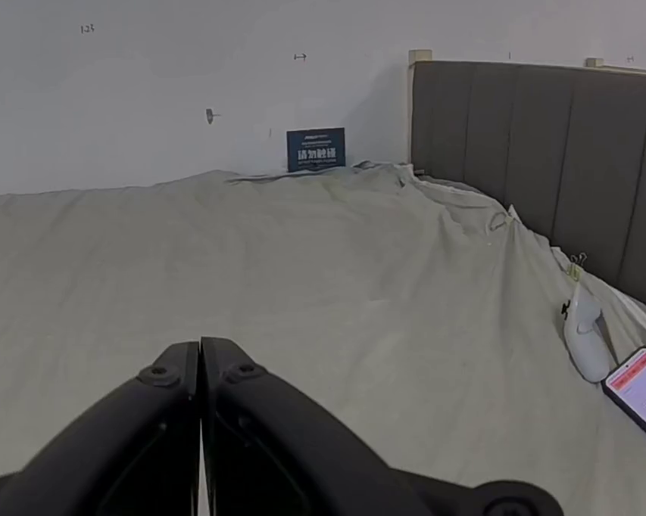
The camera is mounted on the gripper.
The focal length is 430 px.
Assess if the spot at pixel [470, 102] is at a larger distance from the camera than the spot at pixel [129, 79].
no

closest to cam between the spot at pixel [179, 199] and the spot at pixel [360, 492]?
spot at pixel [360, 492]

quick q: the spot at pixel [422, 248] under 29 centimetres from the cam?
no

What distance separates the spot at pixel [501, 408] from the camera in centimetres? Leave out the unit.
41.6

